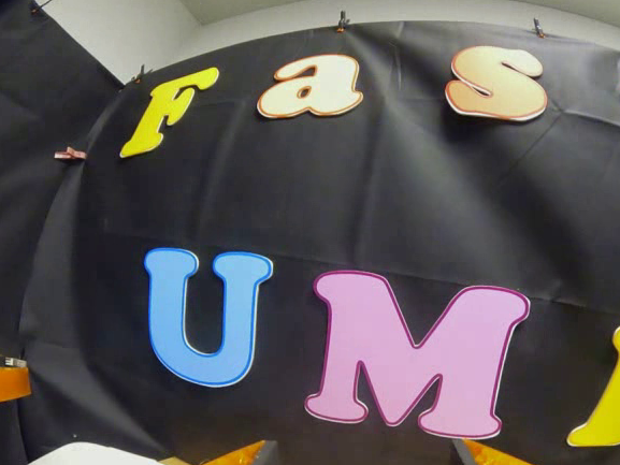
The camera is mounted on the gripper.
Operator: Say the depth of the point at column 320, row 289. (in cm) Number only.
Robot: 56.3
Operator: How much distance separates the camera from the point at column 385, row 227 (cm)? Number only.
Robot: 55.6
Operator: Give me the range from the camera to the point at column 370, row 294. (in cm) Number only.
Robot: 53.2
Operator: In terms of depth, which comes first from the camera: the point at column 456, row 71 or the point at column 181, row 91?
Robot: point at column 456, row 71
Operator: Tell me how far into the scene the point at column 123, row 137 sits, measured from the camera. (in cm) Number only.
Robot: 86.4
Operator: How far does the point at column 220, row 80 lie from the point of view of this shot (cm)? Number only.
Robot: 78.4
